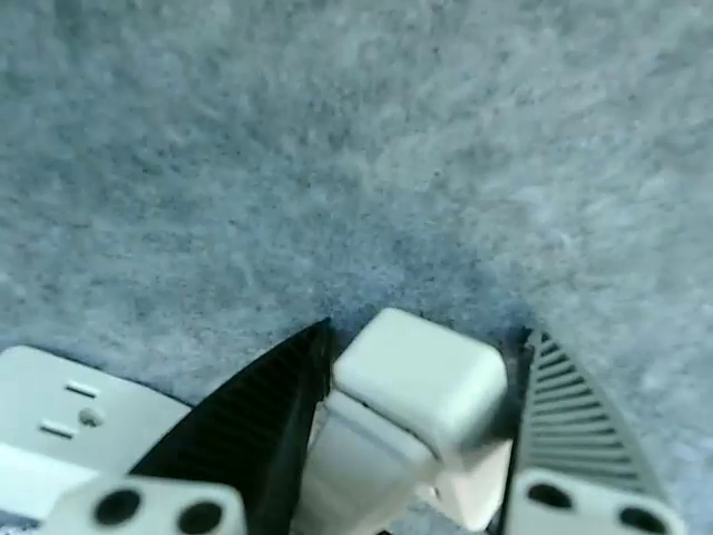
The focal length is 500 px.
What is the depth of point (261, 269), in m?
0.109
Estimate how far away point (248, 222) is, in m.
0.103
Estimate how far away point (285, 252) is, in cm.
10.7
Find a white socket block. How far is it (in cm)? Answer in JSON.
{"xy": [437, 381], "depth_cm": 9.9}
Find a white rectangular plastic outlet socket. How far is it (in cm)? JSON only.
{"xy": [75, 422], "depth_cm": 11.1}
